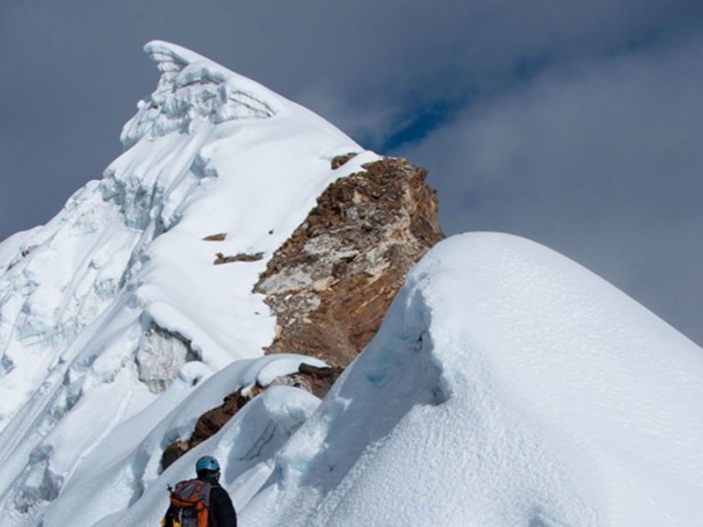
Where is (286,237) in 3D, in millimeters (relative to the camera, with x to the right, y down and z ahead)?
(-1648, -662, 27355)

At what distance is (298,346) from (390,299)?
3108mm

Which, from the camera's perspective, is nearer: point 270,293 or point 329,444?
point 329,444

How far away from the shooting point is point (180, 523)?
7.45 metres

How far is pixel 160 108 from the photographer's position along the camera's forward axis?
129 ft

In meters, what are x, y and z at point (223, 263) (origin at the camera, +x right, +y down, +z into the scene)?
(-3.18, -0.01, 26.74)

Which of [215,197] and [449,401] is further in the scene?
[215,197]

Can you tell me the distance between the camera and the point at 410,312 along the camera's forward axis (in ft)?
31.3

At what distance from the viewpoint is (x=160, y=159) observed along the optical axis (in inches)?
1395

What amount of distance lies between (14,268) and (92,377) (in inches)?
650

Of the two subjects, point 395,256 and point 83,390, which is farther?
point 395,256

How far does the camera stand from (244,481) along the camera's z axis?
34.5ft

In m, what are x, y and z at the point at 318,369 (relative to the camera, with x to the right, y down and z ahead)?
(-0.47, 1.50, 15.23)

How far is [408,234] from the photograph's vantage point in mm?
27591

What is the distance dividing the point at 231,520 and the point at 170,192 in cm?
2455

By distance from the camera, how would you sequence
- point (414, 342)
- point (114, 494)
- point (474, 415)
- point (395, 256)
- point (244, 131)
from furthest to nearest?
point (244, 131), point (395, 256), point (114, 494), point (414, 342), point (474, 415)

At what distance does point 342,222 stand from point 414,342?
17953 mm

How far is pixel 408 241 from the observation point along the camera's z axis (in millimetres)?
27435

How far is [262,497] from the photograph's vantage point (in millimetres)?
9669

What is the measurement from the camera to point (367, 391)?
9.83 meters

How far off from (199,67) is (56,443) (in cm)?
2033

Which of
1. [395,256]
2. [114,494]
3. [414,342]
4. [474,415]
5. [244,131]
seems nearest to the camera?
[474,415]

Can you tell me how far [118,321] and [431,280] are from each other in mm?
16473
